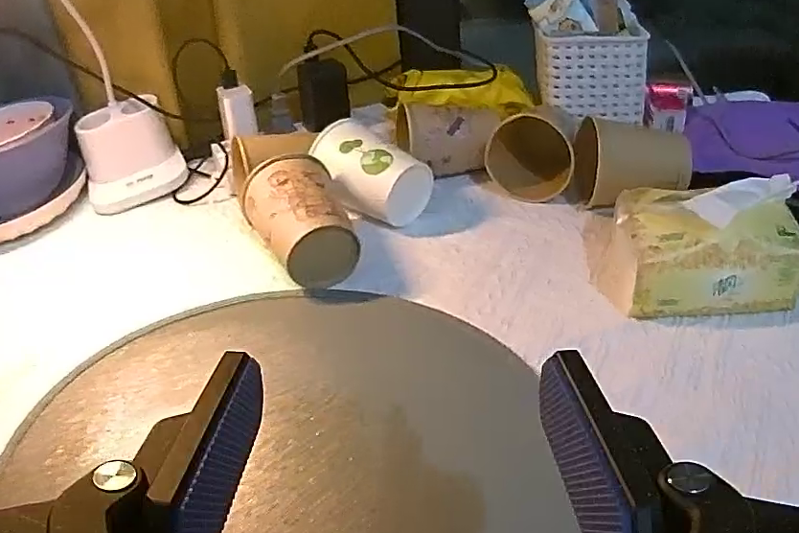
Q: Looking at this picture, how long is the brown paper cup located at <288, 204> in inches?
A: 4.0 in.
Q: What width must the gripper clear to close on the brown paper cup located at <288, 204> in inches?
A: 2.2 in.
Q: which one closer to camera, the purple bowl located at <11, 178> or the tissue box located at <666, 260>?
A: The tissue box.
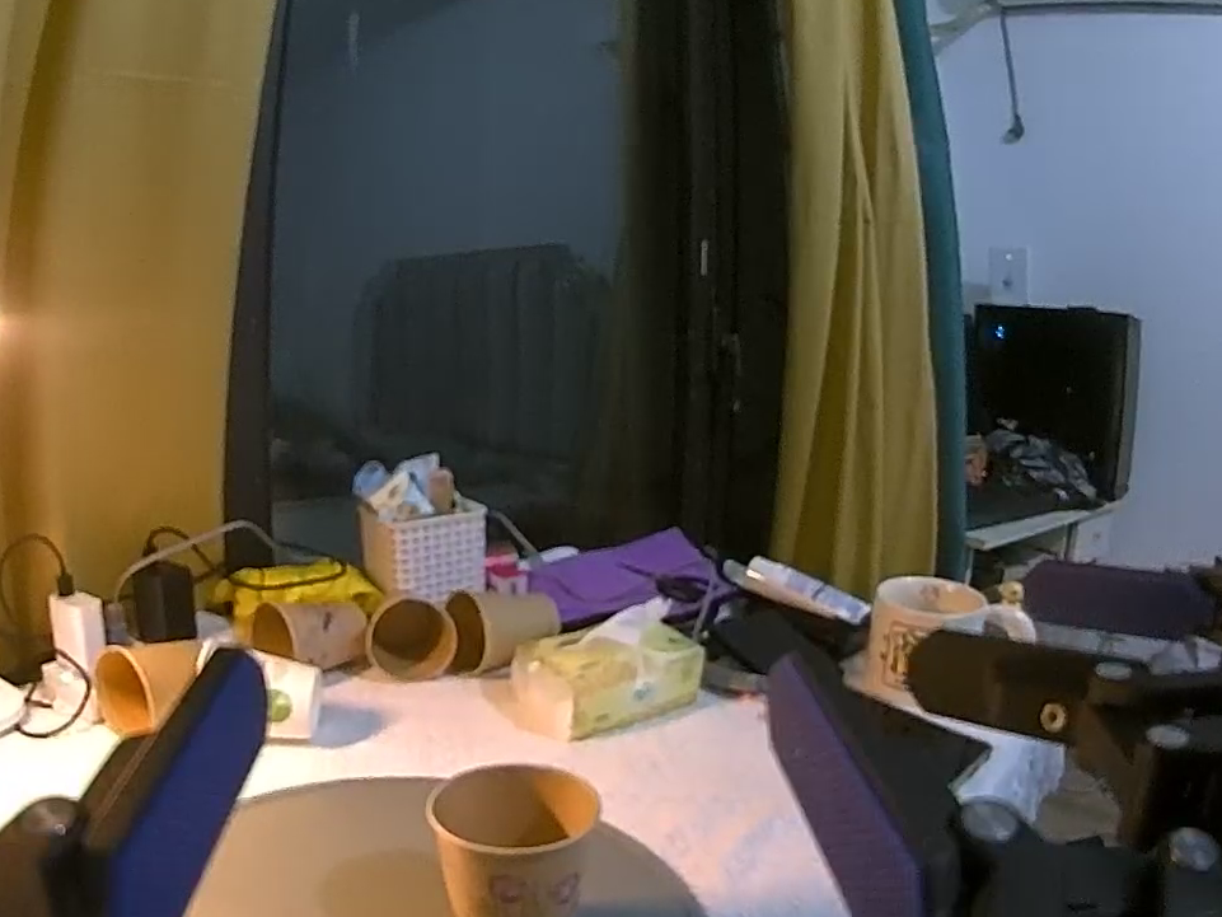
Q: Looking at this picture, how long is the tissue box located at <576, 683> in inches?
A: 5.8 in.
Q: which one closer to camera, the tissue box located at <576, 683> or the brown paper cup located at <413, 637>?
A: The tissue box.
